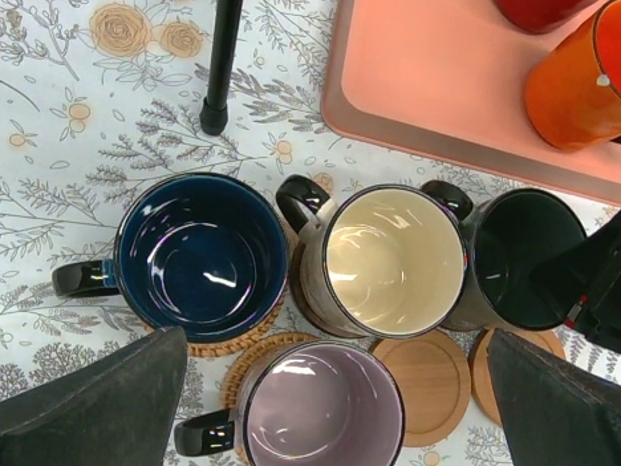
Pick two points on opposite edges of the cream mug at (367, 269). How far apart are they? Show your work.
Real size: about 8.6 cm
Edges: (361, 335), (375, 186)
Size in pixels = sqrt((375 - 361)^2 + (335 - 186)^2) = 150 px
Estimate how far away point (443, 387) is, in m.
0.39
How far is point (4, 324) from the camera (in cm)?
32.0
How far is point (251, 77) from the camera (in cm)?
38.1
